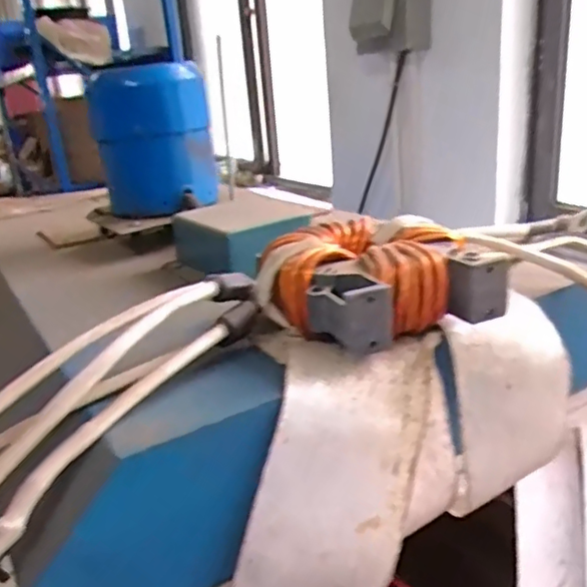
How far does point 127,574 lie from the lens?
26.8cm

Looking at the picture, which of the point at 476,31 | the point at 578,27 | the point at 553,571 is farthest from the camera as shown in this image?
the point at 476,31

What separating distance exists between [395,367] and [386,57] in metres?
1.276

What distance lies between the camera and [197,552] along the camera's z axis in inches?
11.24

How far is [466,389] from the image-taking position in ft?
1.108

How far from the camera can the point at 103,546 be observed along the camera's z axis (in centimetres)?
25.7

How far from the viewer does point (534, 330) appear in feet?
1.162

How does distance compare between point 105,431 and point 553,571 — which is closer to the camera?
point 105,431

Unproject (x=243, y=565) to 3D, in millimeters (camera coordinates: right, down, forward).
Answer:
(-24, 131, 283)

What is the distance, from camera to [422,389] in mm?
313

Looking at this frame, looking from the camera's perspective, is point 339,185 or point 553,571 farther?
point 339,185

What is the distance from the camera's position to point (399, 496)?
29.8cm

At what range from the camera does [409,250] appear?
1.064ft

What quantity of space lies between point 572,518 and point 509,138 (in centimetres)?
100.9

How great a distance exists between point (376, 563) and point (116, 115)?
18.41 inches

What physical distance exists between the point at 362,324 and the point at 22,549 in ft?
0.614

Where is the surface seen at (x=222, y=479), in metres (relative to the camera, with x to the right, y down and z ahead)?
(-0.034, 0.090, 0.284)

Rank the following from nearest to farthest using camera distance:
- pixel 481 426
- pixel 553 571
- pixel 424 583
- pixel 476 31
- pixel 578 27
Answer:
pixel 481 426
pixel 553 571
pixel 424 583
pixel 578 27
pixel 476 31

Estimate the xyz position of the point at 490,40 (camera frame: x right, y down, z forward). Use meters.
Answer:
(0.480, -0.616, 1.446)

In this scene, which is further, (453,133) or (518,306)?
(453,133)

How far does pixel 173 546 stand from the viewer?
0.278m

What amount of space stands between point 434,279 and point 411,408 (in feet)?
0.234

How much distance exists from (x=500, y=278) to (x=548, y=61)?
3.572 feet
